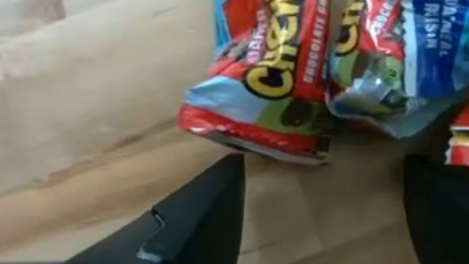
fingers to the wrapper at (255, 107) how far
Answer in mm. Format: JSON -> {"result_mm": 28}
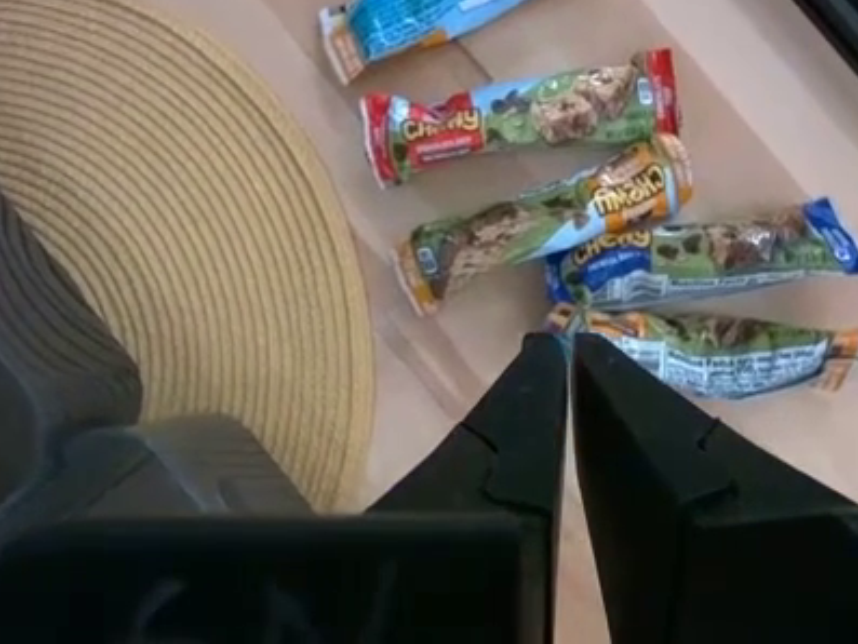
fingers to the Chewy bar at (608, 104) how far
Answer in mm. Format: JSON -> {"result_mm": 205}
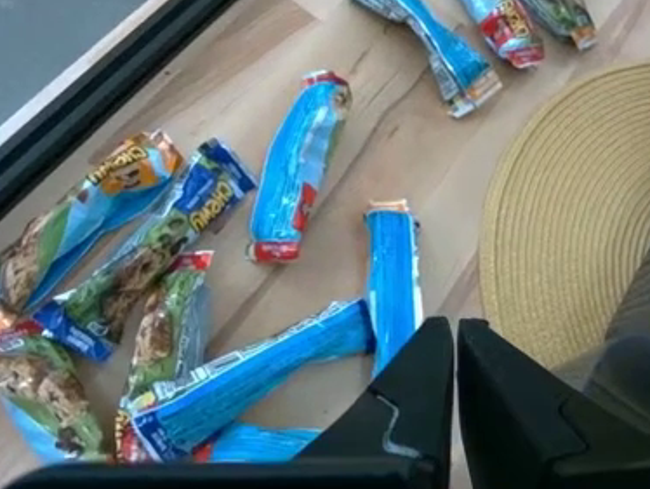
fingers to the wrapper at (9, 282) how far
Answer in mm. Format: JSON -> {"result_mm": 266}
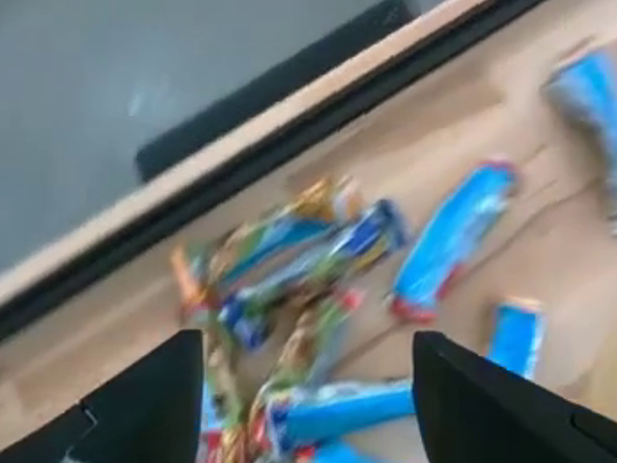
fingers to the wrapper at (470, 212) how far
Answer in mm. Format: JSON -> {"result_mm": 299}
